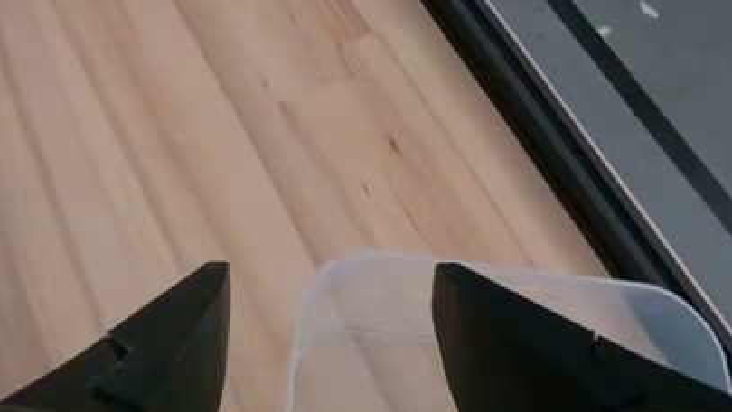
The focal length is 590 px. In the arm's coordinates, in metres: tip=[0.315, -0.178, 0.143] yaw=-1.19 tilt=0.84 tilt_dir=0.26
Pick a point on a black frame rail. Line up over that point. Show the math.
Black frame rail: at (487, 55)
Spot straight below the gripper: (266, 392)
Offset right in the image ≈ 0.111 m
Offset up in the image ≈ 0.165 m
Image right, in the arm's axes = (cos(yaw), sin(yaw)) = (cos(-1.19), sin(-1.19)) = (0.372, -0.928)
Image up, in the arm's axes = (-sin(yaw), cos(yaw)) = (0.928, 0.372)
Move = offset right × image right + offset up × image up = 0.111 × (0.372, -0.928) + 0.165 × (0.928, 0.372) = (0.194, -0.042) m
Goal = tip + move = (0.315, -0.178) + (0.194, -0.042) = (0.509, -0.220) m
Length of the move = √(0.194² + (-0.042)²) = 0.198 m
Already lined up (within 0.02 m)? 0.198 ≥ 0.02, so no
